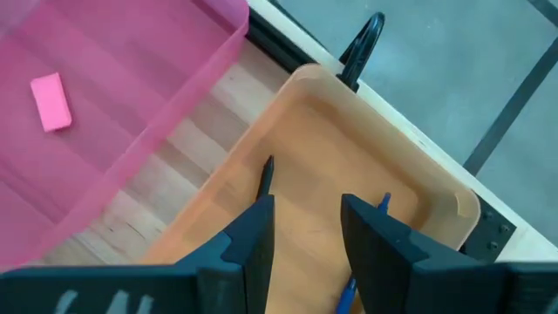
### If a tool must reach the blue pen at column 350, row 291 from the side facing the pink eraser at column 47, row 88, is that left or right, from the camera's view?
left

### If the arm carries something sideways from the blue pen at column 350, row 291 to the pink eraser at column 47, row 88, which direction does it move across the picture, left or right?
left

